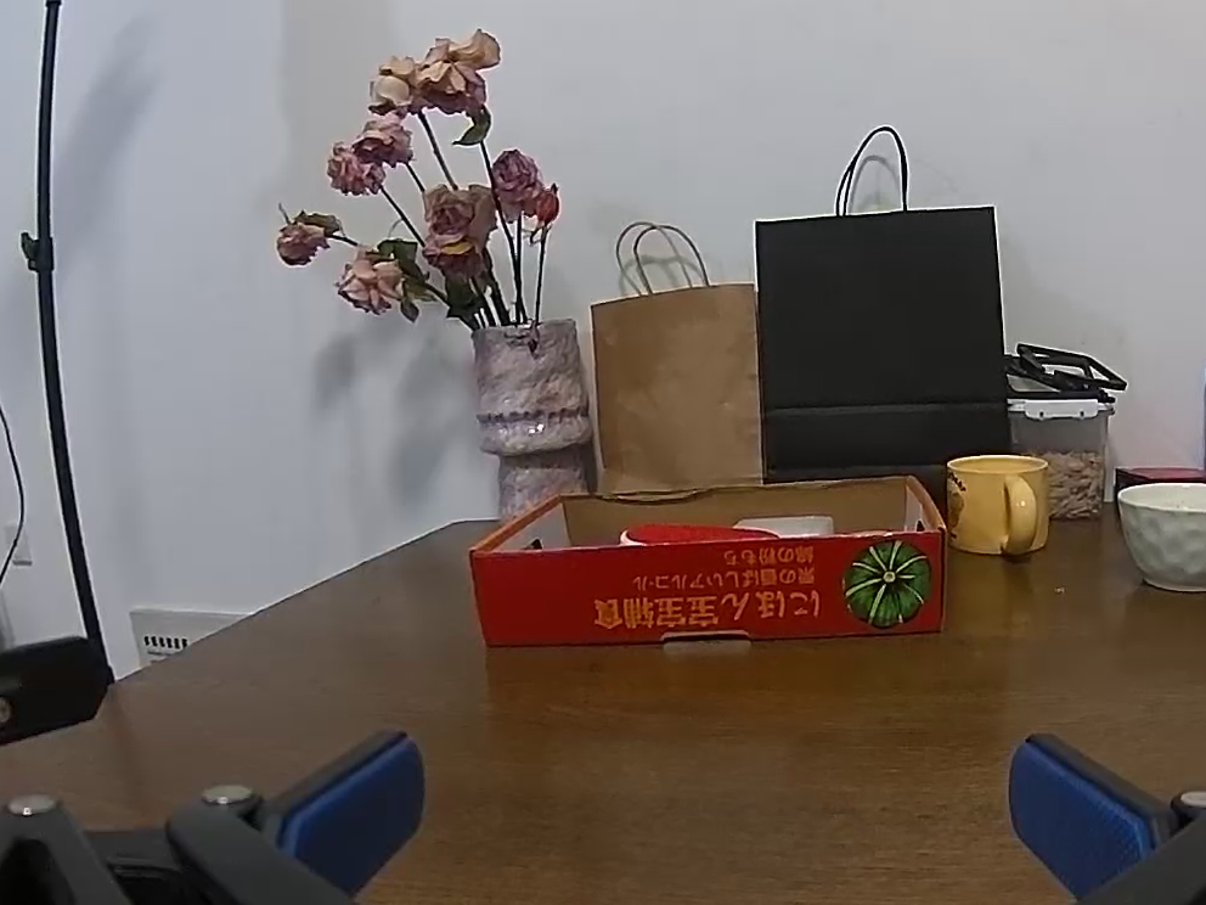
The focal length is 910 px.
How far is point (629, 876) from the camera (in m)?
0.340
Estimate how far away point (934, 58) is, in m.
0.914
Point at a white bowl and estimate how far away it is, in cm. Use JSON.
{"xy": [1187, 535], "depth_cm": 60.2}
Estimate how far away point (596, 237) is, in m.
1.054
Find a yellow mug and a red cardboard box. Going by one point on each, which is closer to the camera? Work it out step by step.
Yellow mug: pixel (997, 498), depth ≈ 76.7 cm
Red cardboard box: pixel (558, 574), depth ≈ 61.2 cm
Depths: 61.2 < 76.7
Answer: red cardboard box
